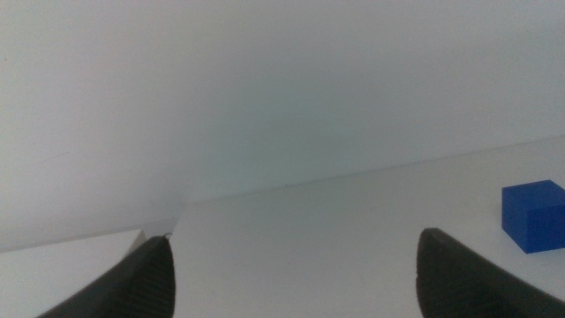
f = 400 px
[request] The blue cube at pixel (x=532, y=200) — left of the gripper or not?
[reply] nope
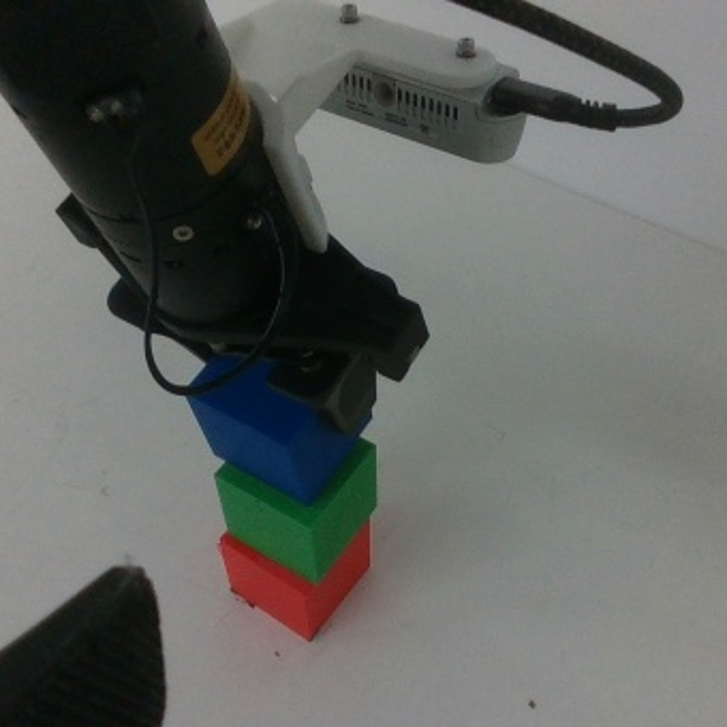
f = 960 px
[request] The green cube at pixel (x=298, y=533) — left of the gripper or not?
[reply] yep
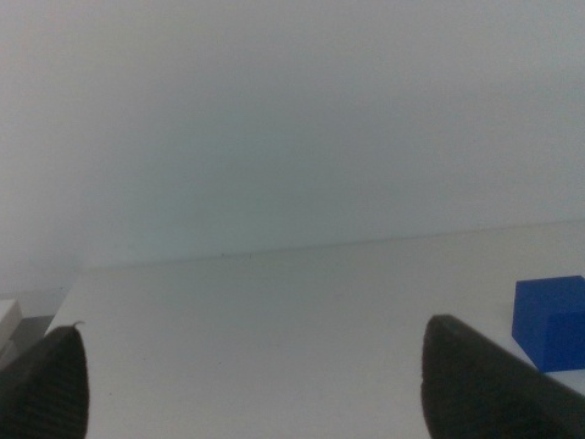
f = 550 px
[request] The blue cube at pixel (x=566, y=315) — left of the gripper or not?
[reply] nope
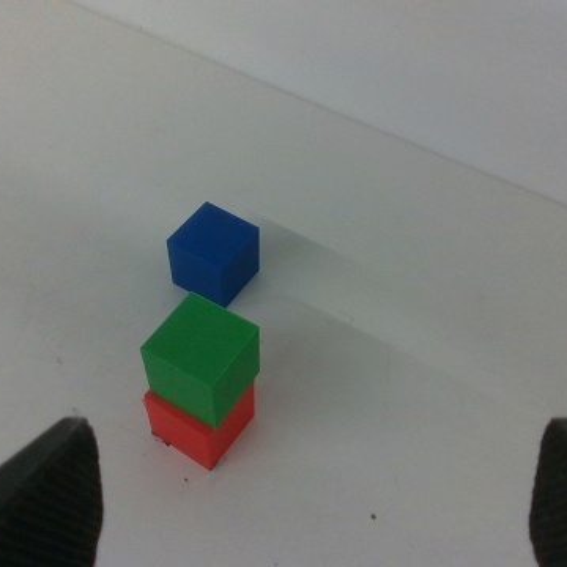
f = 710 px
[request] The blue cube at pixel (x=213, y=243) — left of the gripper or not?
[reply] yep
